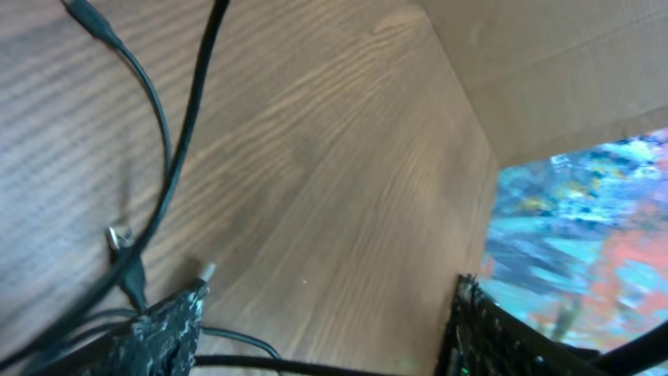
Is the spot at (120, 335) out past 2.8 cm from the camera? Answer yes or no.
Yes.
